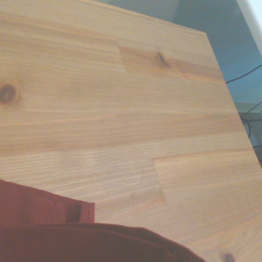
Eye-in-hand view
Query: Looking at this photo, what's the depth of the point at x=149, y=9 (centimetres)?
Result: 87.1 cm
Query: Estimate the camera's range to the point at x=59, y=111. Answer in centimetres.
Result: 27.5 cm
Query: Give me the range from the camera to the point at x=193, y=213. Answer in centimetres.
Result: 32.4 cm
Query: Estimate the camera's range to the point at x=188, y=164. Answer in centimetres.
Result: 34.9 cm
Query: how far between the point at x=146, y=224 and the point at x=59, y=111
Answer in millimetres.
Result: 120 mm
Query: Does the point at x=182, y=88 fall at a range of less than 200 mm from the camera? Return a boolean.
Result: false
